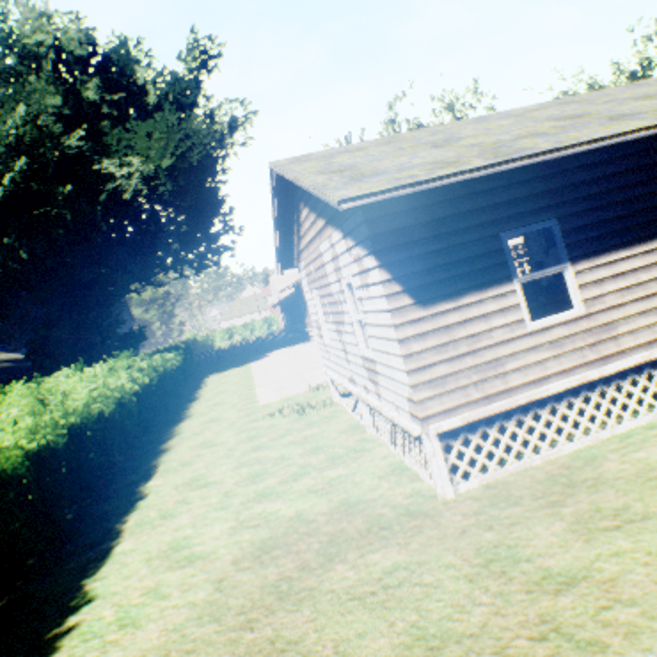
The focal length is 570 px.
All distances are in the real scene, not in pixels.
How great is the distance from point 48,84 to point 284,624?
3959 cm

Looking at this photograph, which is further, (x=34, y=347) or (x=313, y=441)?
(x=34, y=347)

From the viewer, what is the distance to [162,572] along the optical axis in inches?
367

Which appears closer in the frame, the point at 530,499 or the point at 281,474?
the point at 530,499

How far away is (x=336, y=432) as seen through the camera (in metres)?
14.6

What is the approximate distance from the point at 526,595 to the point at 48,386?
25783mm

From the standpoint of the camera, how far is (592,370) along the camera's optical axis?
9.10 m

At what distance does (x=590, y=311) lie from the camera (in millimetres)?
9097

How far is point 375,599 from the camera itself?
679cm

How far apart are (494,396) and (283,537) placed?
3850 mm

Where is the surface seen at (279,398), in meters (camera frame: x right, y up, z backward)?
(-1.80, -2.48, -22.26)

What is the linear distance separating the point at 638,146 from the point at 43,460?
1297 centimetres

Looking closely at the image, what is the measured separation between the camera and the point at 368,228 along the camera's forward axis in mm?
8522

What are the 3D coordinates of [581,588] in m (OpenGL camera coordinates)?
(2.45, -2.44, -5.84)

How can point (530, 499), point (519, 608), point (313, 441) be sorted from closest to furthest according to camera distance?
point (519, 608) < point (530, 499) < point (313, 441)

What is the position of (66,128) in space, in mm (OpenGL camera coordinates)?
(-17820, 13733, -37759)

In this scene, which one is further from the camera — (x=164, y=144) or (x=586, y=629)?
(x=164, y=144)

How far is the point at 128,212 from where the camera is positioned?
3757 cm

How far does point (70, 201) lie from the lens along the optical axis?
108 ft

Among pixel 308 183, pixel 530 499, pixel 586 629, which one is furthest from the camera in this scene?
pixel 308 183

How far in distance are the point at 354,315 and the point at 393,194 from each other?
4.31 meters

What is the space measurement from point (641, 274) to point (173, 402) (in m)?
26.0

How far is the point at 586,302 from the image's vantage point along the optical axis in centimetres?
908
